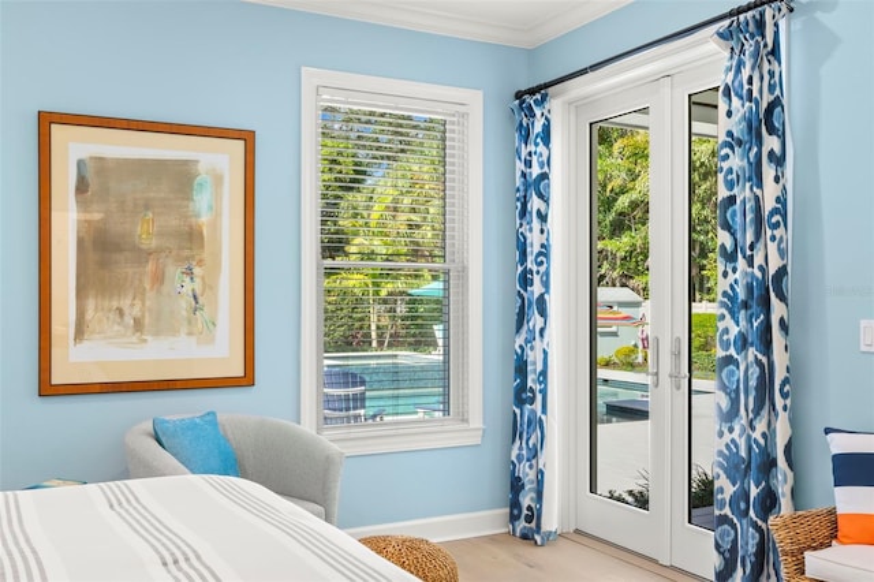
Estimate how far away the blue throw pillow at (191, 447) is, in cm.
347.1
